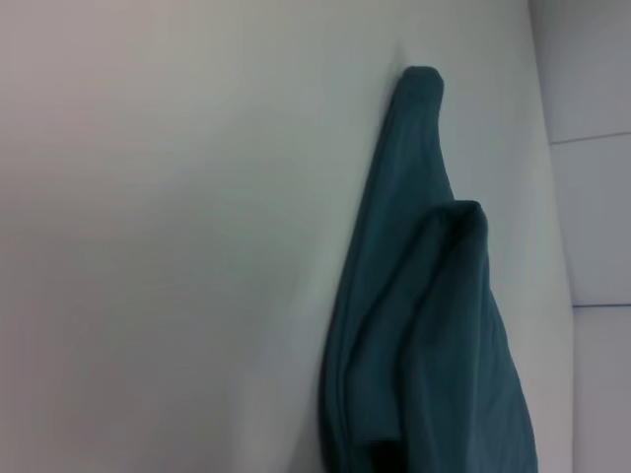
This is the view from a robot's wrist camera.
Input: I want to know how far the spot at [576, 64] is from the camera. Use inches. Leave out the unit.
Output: 33
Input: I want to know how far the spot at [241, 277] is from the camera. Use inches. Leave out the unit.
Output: 6
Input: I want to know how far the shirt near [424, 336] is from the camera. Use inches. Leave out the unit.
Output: 9
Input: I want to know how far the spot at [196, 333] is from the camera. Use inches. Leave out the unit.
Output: 5
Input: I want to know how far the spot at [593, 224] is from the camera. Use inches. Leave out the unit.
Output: 40
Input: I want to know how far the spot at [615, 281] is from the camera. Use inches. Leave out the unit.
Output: 42
